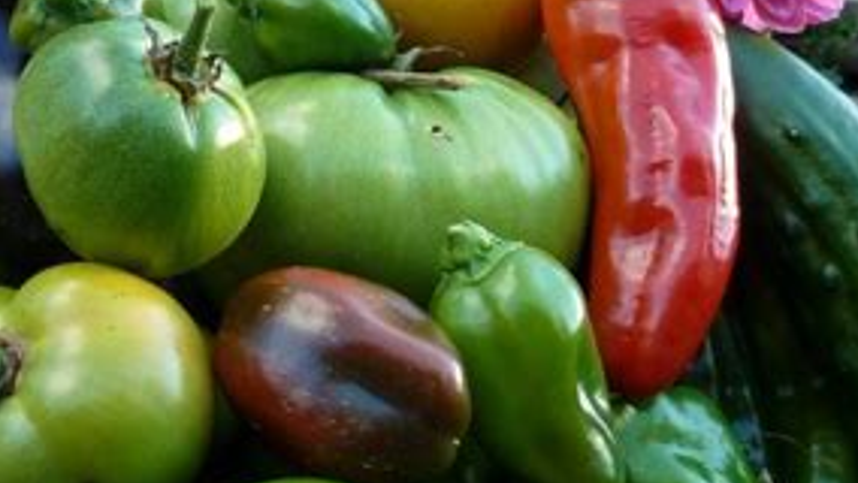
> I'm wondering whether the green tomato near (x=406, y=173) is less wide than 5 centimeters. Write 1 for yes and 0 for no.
0
